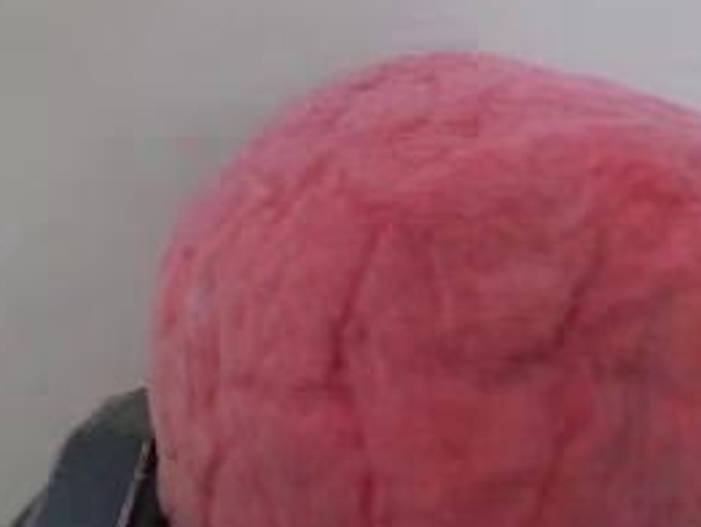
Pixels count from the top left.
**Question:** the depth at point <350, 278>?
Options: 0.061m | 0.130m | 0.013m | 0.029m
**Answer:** 0.061m

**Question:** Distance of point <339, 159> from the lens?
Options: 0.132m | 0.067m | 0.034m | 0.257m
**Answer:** 0.067m

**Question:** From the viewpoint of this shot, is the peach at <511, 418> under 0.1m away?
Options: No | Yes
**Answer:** Yes

